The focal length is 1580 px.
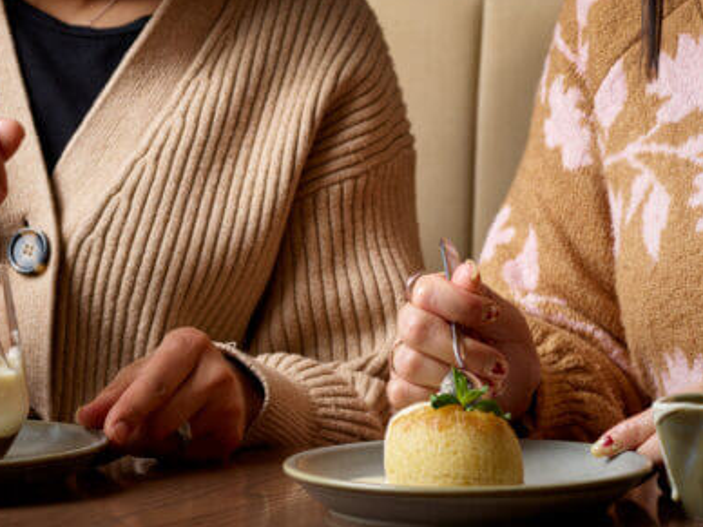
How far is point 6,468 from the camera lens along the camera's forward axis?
3.34ft

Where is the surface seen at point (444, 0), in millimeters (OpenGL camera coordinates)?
(128, 361, -2156)

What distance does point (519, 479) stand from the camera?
102 cm

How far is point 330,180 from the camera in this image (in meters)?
1.61

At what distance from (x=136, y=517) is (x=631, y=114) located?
0.76 m

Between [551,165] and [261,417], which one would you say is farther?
[551,165]

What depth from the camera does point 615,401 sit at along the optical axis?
1.46 meters

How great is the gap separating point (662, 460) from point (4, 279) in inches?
18.4

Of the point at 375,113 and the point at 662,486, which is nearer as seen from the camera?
the point at 662,486

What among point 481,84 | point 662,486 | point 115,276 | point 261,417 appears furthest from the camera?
point 481,84

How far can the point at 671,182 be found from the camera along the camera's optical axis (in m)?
1.51

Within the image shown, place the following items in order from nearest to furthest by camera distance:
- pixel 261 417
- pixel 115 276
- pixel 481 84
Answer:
1. pixel 261 417
2. pixel 115 276
3. pixel 481 84

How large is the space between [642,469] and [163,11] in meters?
0.82

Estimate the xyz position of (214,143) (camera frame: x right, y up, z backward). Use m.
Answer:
(-0.14, 0.12, -1.59)

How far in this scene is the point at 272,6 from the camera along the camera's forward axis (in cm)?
167

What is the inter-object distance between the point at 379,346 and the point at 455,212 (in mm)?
587

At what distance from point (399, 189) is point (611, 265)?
0.24 meters

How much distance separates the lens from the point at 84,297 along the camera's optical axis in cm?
153

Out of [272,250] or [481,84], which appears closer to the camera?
[272,250]

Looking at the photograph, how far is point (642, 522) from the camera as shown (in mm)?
995

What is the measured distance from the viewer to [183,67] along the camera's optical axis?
5.28ft

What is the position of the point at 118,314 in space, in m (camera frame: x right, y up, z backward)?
(-0.23, -0.05, -1.55)

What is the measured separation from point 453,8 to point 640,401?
770 mm
